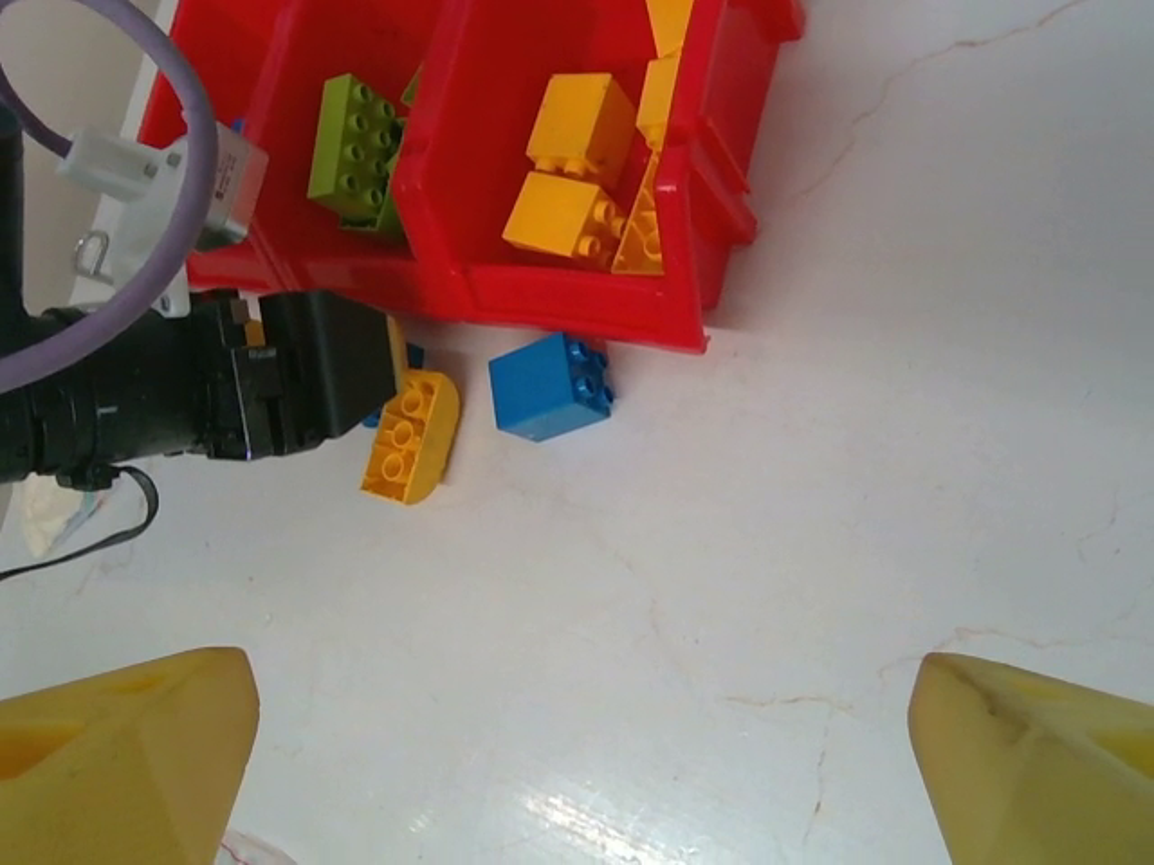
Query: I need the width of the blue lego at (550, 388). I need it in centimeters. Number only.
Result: 5.1
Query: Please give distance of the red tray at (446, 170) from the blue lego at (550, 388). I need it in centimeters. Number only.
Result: 9.7
